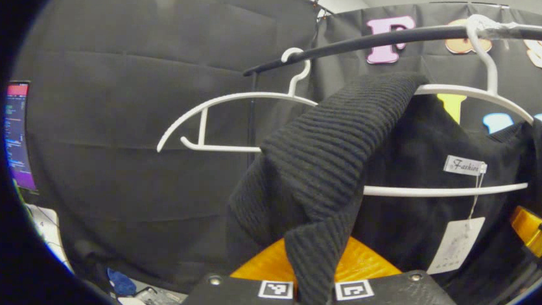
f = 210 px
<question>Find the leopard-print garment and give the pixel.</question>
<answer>The camera can't see the leopard-print garment from here.</answer>
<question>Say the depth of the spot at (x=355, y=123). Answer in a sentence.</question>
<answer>The spot at (x=355, y=123) sits about 8.6 centimeters away.</answer>
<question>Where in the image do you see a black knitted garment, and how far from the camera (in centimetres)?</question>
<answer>(x=326, y=162), 8.3 centimeters</answer>
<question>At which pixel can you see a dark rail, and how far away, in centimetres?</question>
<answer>(x=417, y=36), 14.8 centimeters</answer>
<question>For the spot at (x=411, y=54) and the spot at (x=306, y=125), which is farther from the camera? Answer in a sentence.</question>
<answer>The spot at (x=411, y=54) sits farther back.</answer>
